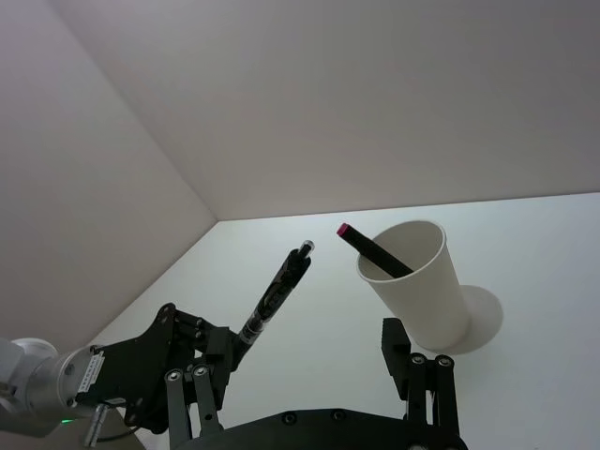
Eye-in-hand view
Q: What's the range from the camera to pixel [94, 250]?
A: 92.2 cm
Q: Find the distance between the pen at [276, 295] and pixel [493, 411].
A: 25.5 cm
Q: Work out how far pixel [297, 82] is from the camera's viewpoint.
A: 59.4 cm
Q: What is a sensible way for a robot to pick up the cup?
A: Grip its sides gently and keep it upright so it isn't crushed and nothing falls out.
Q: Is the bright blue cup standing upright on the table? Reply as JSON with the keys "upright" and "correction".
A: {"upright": true, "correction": "The cup is white, not bright blue."}
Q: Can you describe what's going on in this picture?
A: A white cup stands on a white tabletop with a dark, pink-ended stick like a marker or pen leaning inside it. To the left, a black robot gripper on a pale arm holds a dark pen with a clear section. Part of another black gripper shows at the bottom, and plain pale walls are behind the table.
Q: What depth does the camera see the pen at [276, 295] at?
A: 19.8 cm
